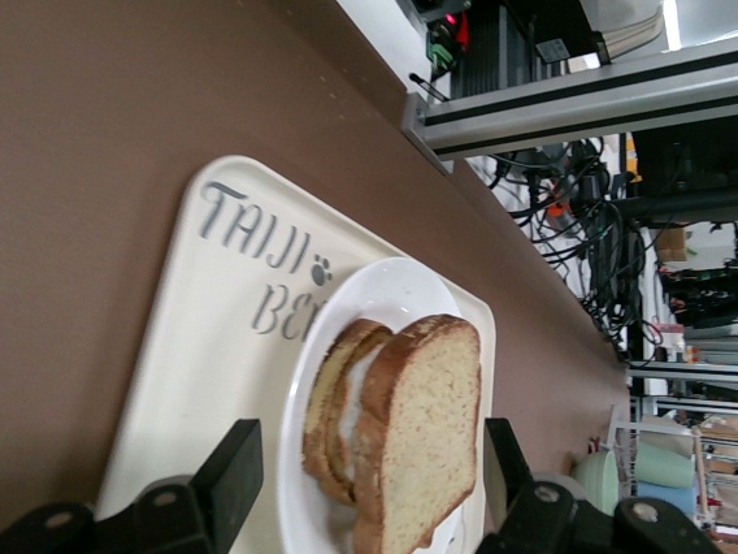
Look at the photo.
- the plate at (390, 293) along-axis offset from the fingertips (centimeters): 19
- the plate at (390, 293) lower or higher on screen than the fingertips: higher
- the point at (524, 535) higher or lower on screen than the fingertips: lower
